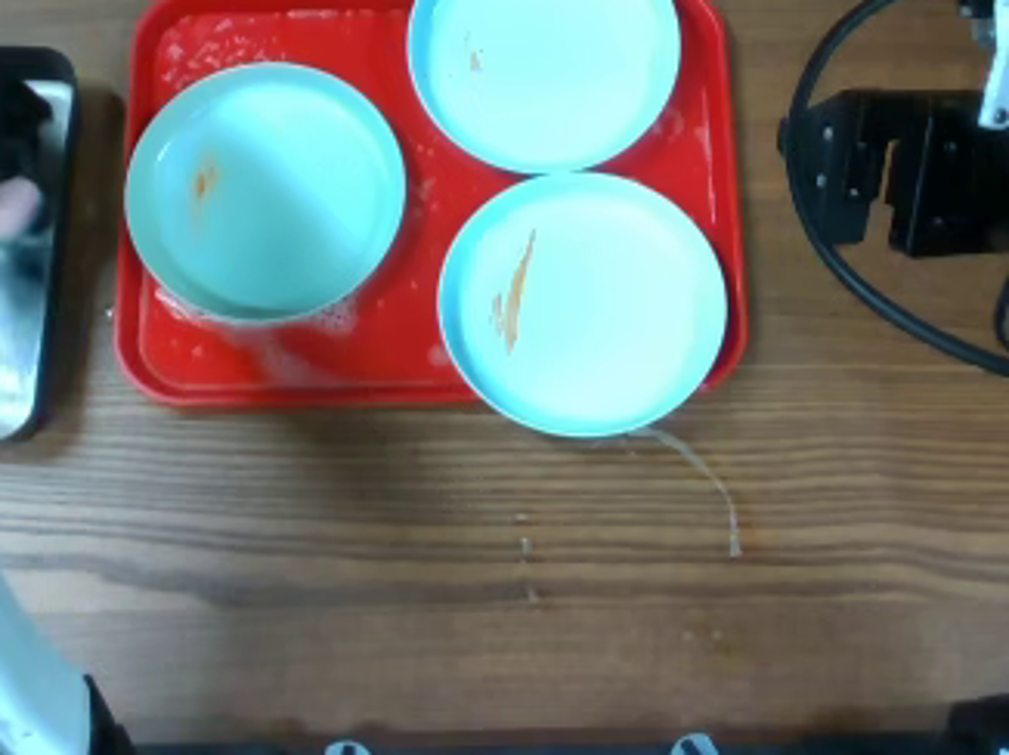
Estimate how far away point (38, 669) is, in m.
0.658
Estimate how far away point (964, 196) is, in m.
0.591
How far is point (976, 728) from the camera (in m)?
0.702
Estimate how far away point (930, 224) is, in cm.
59.1
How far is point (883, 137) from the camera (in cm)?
59.2
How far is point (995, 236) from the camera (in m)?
0.585
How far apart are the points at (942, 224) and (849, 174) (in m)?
0.045
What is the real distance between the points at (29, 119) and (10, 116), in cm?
1.1
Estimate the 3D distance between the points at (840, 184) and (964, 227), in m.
0.056
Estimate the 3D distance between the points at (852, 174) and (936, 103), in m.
0.044
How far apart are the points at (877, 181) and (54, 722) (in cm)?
44.7
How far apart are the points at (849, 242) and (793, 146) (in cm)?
6.5
